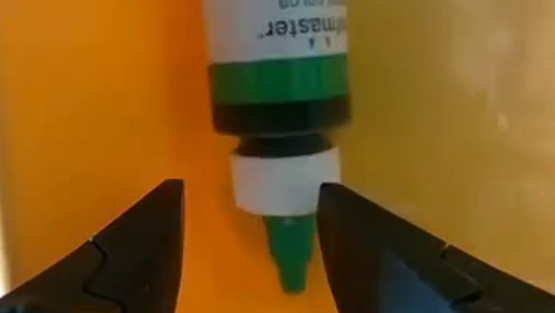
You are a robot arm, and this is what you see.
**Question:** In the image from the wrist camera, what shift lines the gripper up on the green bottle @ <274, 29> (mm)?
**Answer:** The move is 2 mm to the right and 39 mm up.

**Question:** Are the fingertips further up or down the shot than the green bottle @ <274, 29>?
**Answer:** The fingertips are further down in the shot.

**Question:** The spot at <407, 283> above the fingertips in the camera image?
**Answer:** No.

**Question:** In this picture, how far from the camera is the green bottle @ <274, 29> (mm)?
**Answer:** It's 103 mm away.

